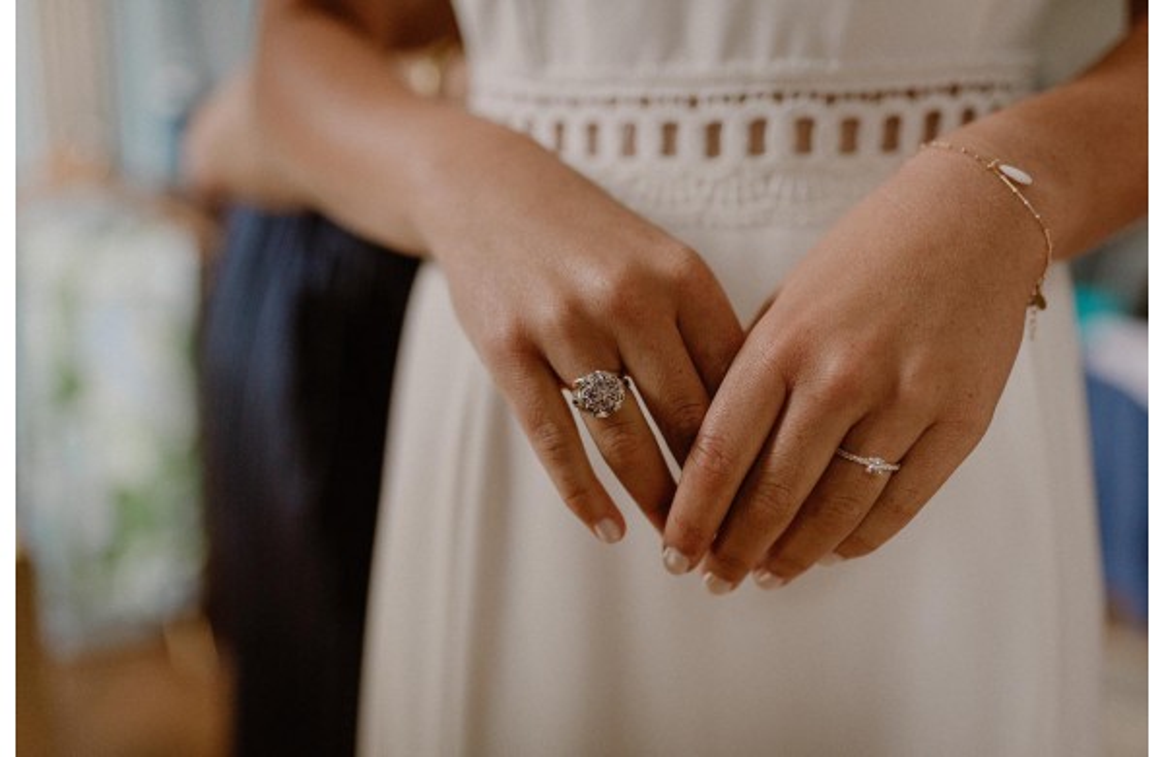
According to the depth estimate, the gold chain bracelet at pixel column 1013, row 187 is 47.7cm from the camera.
